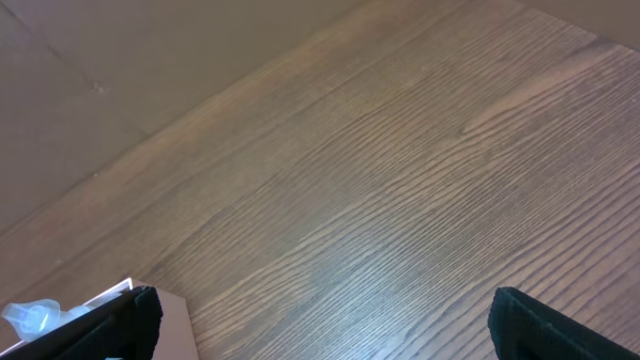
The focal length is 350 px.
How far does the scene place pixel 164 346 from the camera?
1.244ft

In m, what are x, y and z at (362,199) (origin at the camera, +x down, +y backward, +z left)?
(0.026, -0.471, -0.057)

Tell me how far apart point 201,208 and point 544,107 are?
51.3cm

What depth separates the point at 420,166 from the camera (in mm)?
473

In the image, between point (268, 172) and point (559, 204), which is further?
point (268, 172)

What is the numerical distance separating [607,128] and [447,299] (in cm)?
29.5

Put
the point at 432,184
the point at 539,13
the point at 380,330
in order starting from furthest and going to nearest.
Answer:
the point at 539,13 > the point at 432,184 > the point at 380,330

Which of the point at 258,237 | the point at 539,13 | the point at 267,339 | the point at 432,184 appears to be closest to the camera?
the point at 267,339

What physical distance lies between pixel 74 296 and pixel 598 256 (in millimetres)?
687

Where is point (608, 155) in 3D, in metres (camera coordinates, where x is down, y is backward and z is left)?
(-0.029, -0.410, -0.343)

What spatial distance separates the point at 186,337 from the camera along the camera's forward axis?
0.42m

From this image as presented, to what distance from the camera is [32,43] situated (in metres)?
0.48

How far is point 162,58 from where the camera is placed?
582 millimetres

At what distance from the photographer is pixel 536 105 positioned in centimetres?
47.1

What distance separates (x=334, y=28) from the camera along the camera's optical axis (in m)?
0.68

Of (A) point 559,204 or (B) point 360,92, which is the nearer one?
(A) point 559,204

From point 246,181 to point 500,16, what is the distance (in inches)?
19.74

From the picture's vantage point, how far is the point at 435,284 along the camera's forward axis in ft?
1.28

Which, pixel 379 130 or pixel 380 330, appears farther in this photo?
pixel 379 130

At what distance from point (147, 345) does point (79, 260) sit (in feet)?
1.90

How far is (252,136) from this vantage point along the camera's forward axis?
1.939 feet

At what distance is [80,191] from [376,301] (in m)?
0.58

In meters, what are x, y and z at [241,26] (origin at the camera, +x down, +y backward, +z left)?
(-0.274, -0.613, 0.139)
